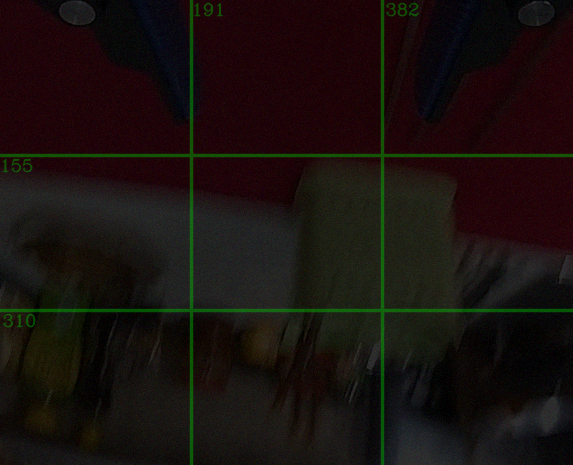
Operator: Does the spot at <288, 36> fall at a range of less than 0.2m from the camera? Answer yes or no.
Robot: No
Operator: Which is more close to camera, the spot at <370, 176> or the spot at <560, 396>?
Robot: The spot at <370, 176>
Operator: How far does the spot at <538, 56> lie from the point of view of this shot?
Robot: 0.284m
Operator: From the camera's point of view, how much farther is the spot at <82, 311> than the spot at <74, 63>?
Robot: 0.470m
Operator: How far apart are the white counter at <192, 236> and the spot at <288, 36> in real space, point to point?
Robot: 0.324m
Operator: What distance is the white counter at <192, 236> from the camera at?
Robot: 0.580m
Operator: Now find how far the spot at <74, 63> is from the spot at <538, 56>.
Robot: 0.328m
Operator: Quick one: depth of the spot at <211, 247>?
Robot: 0.602m
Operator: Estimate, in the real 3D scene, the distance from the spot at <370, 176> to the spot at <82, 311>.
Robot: 0.594m
